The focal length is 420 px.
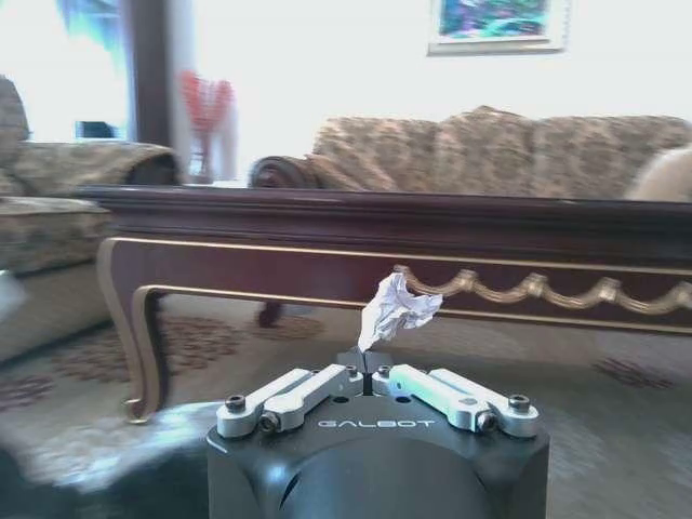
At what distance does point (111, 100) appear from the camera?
2813 mm

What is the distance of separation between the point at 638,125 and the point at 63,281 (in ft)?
8.84

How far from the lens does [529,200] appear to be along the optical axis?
25.60 inches

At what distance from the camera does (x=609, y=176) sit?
2203 millimetres

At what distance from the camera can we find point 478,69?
8.536 feet

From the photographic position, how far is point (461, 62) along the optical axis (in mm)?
2616

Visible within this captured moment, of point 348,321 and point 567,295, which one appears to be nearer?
point 567,295

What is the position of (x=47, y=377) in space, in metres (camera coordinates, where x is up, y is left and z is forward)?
(-0.310, 0.789, 1.123)

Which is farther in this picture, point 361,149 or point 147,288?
point 361,149

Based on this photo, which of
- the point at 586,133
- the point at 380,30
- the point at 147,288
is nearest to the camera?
the point at 147,288

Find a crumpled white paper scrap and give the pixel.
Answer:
(397, 309)

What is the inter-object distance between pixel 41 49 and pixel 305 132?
187.6 cm

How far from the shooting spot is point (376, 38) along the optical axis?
2699 mm

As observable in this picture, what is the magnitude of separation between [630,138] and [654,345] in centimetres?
124.6

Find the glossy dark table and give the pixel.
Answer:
[357, 231]

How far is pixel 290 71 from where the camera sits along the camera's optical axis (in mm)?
2861

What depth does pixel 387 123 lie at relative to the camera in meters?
2.51

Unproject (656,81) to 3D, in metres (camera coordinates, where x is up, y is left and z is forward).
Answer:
(1.039, -1.810, 2.400)

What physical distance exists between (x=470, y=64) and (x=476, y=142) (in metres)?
0.59
